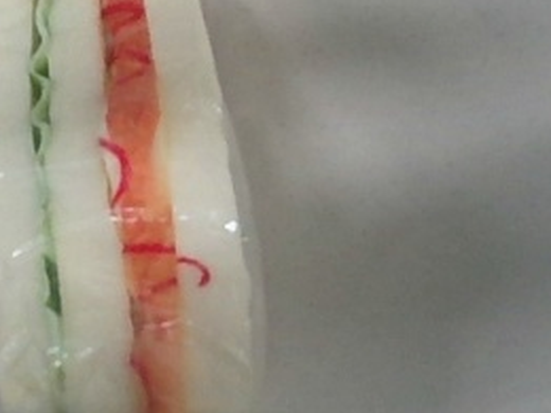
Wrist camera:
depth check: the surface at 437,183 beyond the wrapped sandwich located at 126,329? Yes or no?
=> Yes
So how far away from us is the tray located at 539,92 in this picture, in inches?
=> 8.2 inches
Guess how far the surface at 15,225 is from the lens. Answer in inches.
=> 5.8 inches
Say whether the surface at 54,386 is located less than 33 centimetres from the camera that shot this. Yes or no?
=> Yes
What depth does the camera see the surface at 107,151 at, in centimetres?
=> 15.1 centimetres
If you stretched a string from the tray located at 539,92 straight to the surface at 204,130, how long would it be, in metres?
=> 0.100 metres
